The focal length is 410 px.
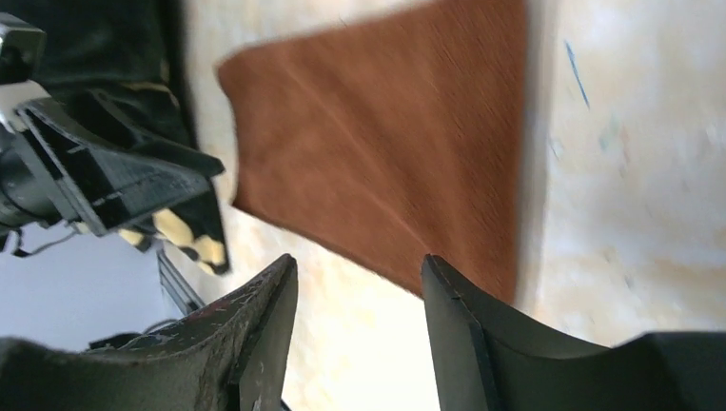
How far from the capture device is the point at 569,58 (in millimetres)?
150

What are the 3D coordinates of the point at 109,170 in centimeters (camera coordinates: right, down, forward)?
(-18.0, -2.5, 29.4)

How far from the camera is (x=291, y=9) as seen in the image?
11.65 inches

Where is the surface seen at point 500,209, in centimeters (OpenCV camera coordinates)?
(6.1, 0.2, 18.1)

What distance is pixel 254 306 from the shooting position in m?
0.096

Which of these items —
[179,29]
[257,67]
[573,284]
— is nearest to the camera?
[573,284]

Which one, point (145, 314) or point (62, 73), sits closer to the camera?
point (62, 73)

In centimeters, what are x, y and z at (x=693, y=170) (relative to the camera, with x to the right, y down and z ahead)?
(10.4, -1.1, 12.6)

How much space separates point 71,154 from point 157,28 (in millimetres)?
231

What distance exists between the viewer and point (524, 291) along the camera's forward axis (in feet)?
0.595

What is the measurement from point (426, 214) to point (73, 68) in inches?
17.18

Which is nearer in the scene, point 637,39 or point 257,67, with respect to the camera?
point 637,39

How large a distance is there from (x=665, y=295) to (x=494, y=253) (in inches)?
2.65

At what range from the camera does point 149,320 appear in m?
0.857

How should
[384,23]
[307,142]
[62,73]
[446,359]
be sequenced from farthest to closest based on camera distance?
[62,73], [307,142], [384,23], [446,359]

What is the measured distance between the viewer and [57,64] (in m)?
0.437

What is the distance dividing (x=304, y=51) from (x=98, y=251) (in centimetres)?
68.7

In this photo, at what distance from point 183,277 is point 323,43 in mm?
572

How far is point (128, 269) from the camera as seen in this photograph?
2.652ft

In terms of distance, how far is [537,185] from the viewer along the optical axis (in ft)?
0.554

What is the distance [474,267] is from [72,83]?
473mm

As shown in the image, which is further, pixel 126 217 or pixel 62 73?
pixel 62 73

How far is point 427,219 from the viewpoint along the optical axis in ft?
0.712
